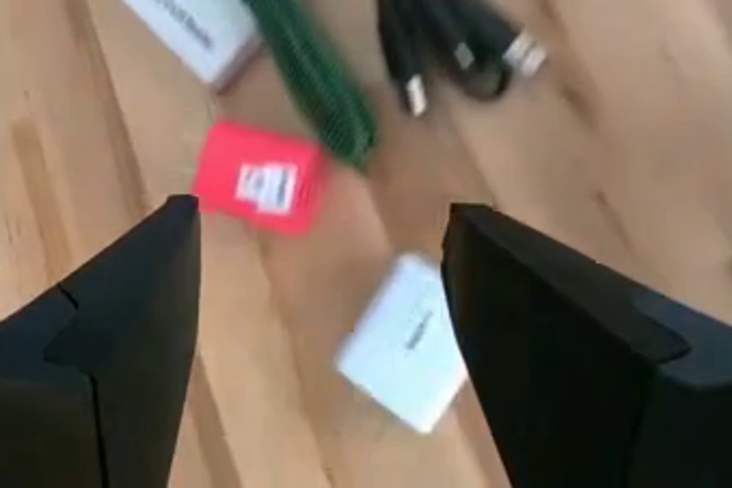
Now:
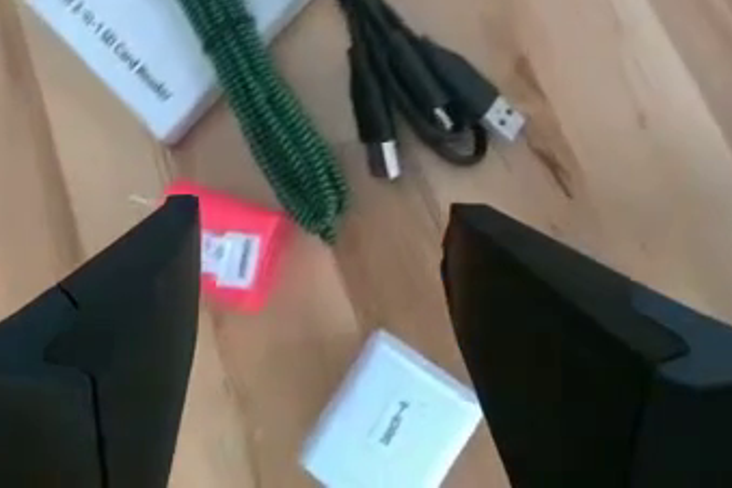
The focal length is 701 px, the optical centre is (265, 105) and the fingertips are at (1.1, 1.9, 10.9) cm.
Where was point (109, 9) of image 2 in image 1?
out of view
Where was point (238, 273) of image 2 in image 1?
[277, 200]
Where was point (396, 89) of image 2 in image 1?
[421, 32]
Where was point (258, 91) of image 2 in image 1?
[293, 39]
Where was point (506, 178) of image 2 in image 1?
[528, 111]
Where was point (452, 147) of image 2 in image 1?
[476, 85]
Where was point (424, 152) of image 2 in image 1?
[450, 89]
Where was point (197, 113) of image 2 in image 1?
[240, 60]
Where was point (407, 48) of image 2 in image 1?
out of view
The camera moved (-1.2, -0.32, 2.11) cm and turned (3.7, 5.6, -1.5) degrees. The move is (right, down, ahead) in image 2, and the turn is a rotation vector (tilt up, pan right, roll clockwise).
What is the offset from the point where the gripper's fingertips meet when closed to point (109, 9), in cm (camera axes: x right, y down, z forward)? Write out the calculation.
Match in image 1: out of view, so can't triangulate
Depth ≈ 26.4 cm
Right of the camera = (x - centre x) · depth / focal length = (109 - 265) · 26.4 / 701 = -5.9 cm
Down from the camera = (y - centre y) · depth / focal length = (9 - 105) · 26.4 / 701 = -3.6 cm
From the fingertips = (right, down, depth) - fingertips = (-5.9, -3.6, 26.4) - (1.1, 1.9, 10.9) = (-7.0, -5.5, 15.5) cm
Between the fingers? no
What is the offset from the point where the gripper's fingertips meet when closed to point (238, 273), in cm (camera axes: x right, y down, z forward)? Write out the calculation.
Match in image 1: (277, 200)
Lens distortion: small
Corrected for the turn = (277, 200) rotated by (-3.7, -5.6, 1.5) degrees = (205, 246)
Parallax in x = 205 - 238 = -33 px
Pixels from centre = 205 - 265 = -60 px
Depth = (focal length · move right - pixels from centre · move ahead) / parallax = (701 · (-1.2) - (-60) · 2.11) / (-33) = (-841.2 - (-126.6)) / (-33) = -714.6 / (-33) = 21.7 cm
Right of the camera = (x - centre x) · depth / focal length = (238 - 265) · 21.7 / 701 = -0.8 cm
Down from the camera = (y - centre y) · depth / focal length = (273 - 105) · 21.7 / 701 = 5.2 cm
From the fingertips = (right, down, depth) - fingertips = (-0.8, 5.2, 21.7) - (1.1, 1.9, 10.9) = (-1.9, 3.3, 10.8) cm
Between the fingers? no
